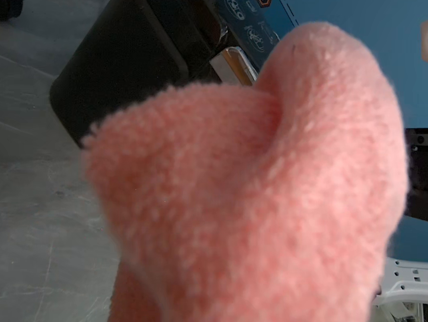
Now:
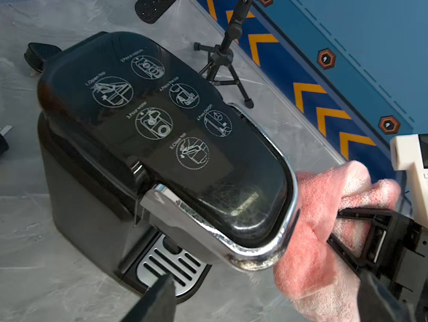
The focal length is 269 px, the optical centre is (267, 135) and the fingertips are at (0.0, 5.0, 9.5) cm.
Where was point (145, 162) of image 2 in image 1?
[229, 27]
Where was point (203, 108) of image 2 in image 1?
[261, 19]
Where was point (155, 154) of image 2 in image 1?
[235, 27]
